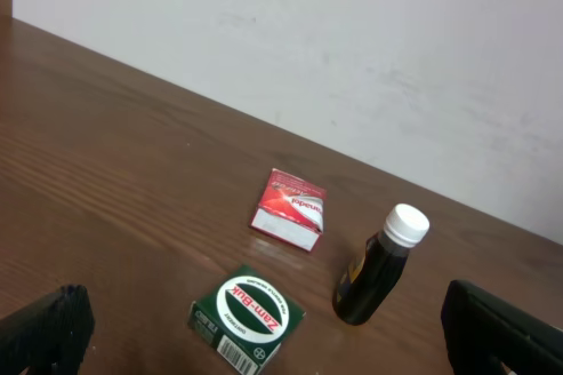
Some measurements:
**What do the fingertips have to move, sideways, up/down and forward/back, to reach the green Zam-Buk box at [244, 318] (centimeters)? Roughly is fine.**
1 to the left, then 13 down, then 11 forward

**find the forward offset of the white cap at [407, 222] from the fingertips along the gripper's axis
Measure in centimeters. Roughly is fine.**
16

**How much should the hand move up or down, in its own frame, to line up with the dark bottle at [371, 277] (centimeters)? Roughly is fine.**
14 down

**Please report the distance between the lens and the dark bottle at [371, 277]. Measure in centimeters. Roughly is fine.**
30

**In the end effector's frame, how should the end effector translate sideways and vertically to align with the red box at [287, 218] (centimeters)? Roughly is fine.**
3 to the right, then 13 down

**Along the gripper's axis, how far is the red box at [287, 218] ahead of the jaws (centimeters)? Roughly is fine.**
24

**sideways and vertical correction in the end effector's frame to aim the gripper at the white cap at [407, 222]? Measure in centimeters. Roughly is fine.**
11 to the right, then 8 down

